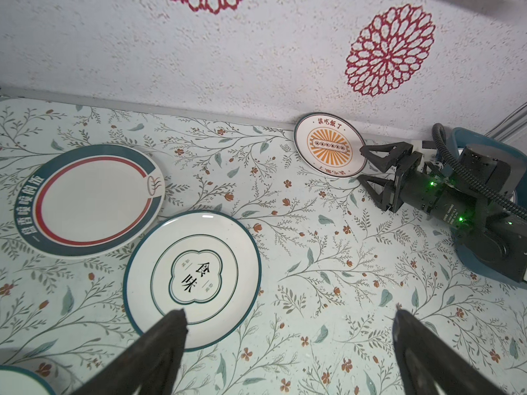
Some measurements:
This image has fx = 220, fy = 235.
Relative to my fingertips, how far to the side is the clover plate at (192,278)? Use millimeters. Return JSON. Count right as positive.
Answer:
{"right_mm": -135}
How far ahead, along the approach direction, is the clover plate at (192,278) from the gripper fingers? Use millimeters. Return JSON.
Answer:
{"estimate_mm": 176}
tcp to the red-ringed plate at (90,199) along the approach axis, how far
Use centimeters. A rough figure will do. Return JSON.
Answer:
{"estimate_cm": 24}
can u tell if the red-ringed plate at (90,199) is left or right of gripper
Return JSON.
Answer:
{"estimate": "left"}
